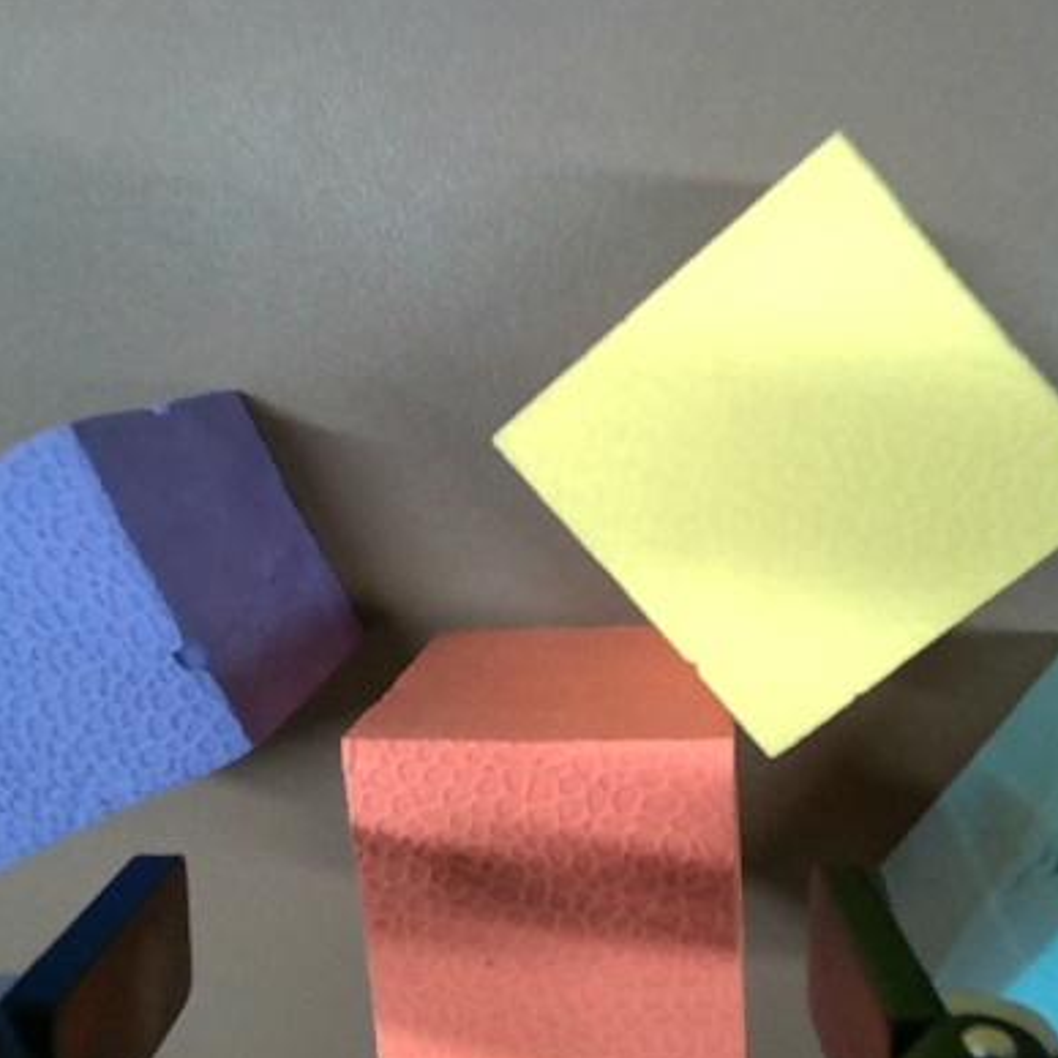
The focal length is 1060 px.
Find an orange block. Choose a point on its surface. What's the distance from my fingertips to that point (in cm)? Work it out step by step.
Where the fingertips would meet: pixel (501, 918), depth: about 16.4 cm
Orange block: pixel (543, 773), depth: about 15.7 cm
Forward = object depth - fingertip depth = 15.7 - 16.4 = -0.7 cm
Right of the fingertips: about 0.7 cm
Down from the fingertips: about -2.5 cm
Total distance = sqrt(forward^2 + right^2 + down^2) = sqrt((-0.7)^2 + 0.7^2 + (-2.5)^2) = 2.7 cm
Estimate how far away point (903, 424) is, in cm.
13.7
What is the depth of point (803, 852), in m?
0.220
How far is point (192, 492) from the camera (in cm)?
18.3
